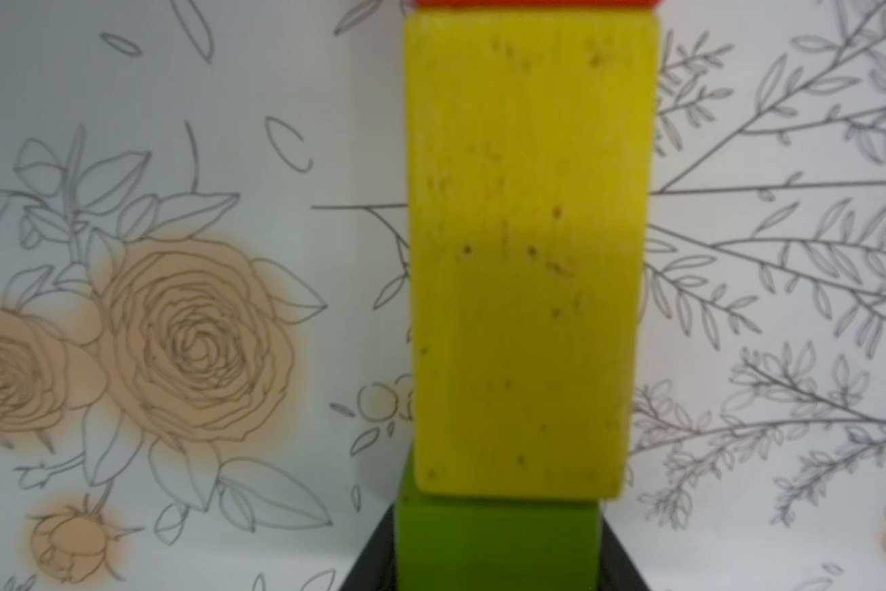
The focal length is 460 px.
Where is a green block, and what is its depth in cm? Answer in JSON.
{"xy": [498, 564], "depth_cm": 6.8}
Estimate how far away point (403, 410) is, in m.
0.09
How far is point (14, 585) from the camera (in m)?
0.11
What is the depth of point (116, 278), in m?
0.09
